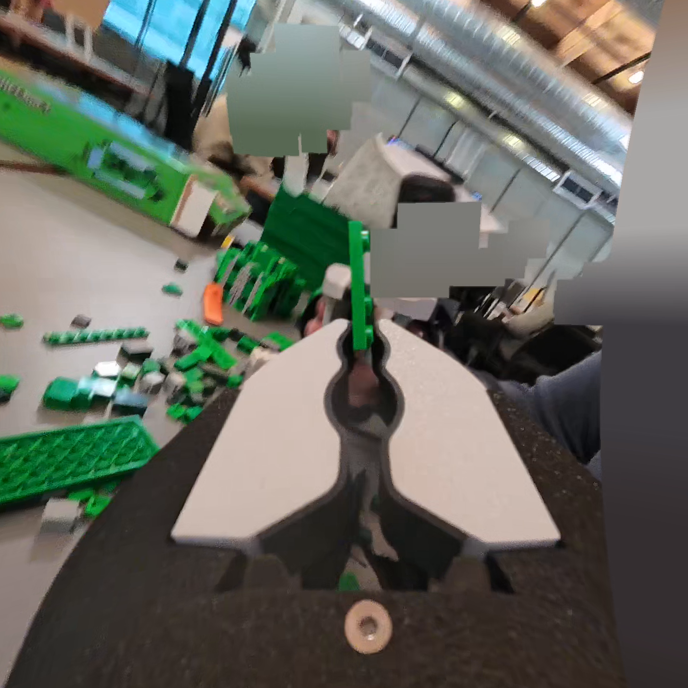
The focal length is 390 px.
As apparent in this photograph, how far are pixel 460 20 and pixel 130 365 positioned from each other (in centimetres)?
519.2

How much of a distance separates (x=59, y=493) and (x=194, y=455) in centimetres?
12.1

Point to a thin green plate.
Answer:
(357,279)

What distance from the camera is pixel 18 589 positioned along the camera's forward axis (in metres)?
0.13

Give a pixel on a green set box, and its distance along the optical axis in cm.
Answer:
[86, 136], 50.6 cm

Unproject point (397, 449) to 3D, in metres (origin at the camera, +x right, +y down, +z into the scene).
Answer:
(0.011, 0.021, 0.078)

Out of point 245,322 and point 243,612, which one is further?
point 245,322

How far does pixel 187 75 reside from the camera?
194.7 cm

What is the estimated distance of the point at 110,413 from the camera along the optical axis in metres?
0.21

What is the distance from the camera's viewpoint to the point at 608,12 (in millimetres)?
3361

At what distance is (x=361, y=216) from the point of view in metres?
0.57

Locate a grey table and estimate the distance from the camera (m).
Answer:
(20, 248), 0.312 m

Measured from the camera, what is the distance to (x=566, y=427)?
384 millimetres

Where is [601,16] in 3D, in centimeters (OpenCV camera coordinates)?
(228.7, -288.6, 345.6)

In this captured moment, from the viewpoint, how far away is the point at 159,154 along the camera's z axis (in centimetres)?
52.1

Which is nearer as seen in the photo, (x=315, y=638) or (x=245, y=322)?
(x=315, y=638)

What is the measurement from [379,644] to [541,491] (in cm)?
3.9

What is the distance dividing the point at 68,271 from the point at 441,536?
0.35 meters

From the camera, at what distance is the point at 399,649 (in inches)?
1.83

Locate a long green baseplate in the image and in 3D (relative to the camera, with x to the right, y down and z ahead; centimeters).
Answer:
(10, 472), at (-12.5, 4.9, 15.5)
